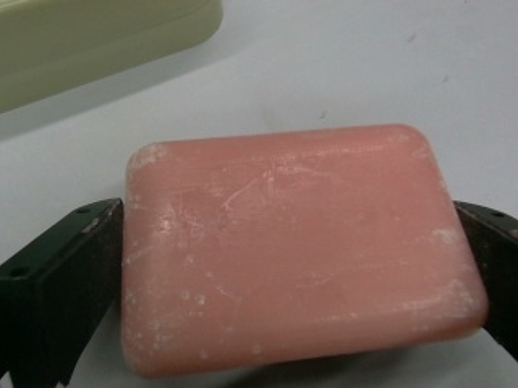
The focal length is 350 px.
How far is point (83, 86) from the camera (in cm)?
12.5
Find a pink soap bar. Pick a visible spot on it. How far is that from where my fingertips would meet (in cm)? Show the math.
Where the fingertips would meet: pixel (279, 217), depth: about 11.4 cm
Pink soap bar: pixel (298, 259), depth: about 6.6 cm
Forward = object depth - fingertip depth = 6.6 - 11.4 = -4.8 cm
Right of the fingertips: about 0.0 cm
Down from the fingertips: about 0.5 cm
Distance = sqrt(forward^2 + right^2 + down^2) = sqrt((-4.8)^2 + 0.0^2 + 0.5^2) = 4.8 cm
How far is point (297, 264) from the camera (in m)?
0.07
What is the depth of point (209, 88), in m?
0.13
